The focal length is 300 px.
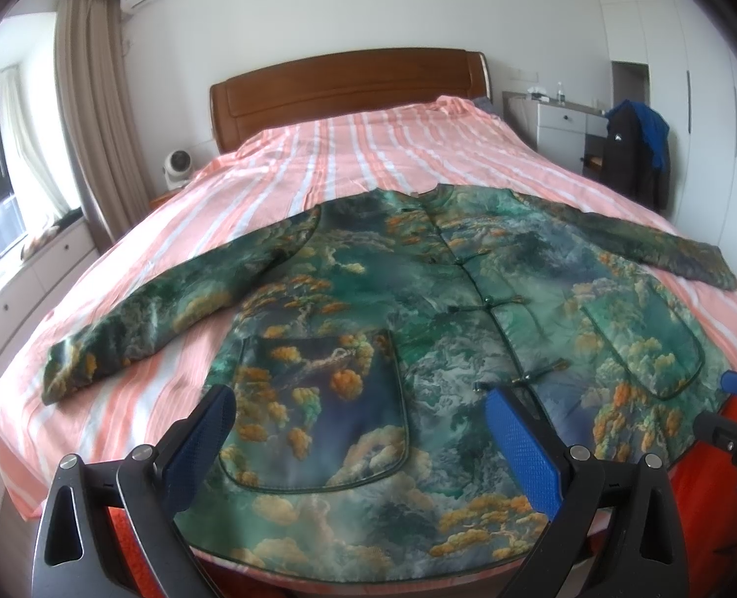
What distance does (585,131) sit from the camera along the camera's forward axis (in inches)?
54.35

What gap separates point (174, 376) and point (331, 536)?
24.1 centimetres

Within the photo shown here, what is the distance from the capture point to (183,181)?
1.676m

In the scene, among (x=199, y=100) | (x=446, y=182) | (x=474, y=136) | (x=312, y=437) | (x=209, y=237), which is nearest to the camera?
(x=312, y=437)

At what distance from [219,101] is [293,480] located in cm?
215.6

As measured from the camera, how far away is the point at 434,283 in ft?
1.059

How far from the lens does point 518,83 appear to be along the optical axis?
1589 millimetres

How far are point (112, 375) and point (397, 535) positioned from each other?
14.51 inches

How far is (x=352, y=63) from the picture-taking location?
1.462 meters

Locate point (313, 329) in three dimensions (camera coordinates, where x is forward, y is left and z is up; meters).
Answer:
(0.283, 0.051, -0.029)

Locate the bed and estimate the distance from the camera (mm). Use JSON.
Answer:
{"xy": [312, 142], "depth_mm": 1351}

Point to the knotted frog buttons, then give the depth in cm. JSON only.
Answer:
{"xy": [489, 302], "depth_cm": 28.8}

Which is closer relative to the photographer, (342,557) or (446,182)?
(342,557)

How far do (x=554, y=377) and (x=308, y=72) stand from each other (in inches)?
78.93

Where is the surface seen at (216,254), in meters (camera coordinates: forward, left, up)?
(0.439, 0.241, 0.072)

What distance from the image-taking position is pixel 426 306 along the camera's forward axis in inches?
11.67

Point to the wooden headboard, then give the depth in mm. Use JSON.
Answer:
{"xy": [347, 89], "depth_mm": 1545}

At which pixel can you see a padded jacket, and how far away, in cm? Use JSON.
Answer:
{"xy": [411, 320], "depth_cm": 28.4}

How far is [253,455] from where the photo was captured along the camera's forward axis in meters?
0.182

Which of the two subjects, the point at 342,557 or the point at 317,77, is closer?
the point at 342,557

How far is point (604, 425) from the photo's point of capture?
0.161m
